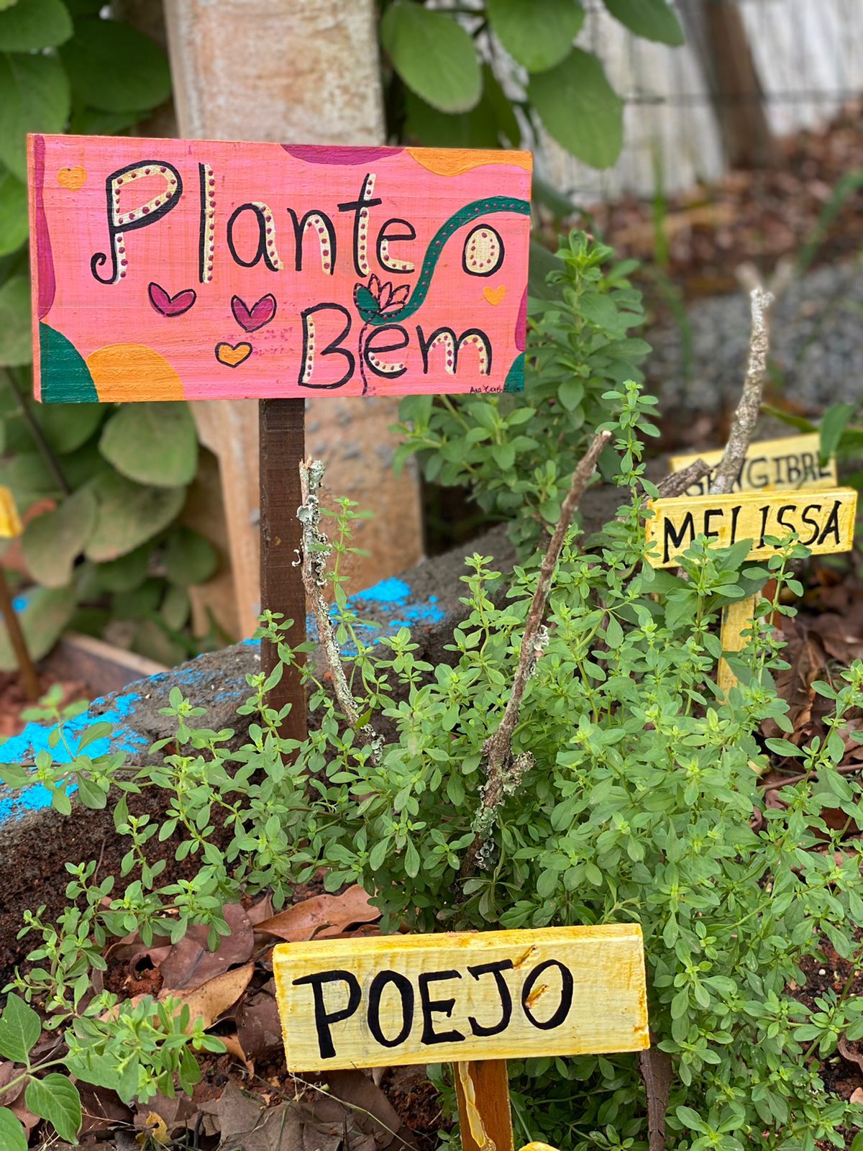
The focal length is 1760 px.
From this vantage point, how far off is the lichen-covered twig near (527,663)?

About 85.2 centimetres from the camera.

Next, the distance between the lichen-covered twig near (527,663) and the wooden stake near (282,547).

Best guess: 23.6 centimetres.

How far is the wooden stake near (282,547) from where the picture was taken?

Depth: 103.7 centimetres.

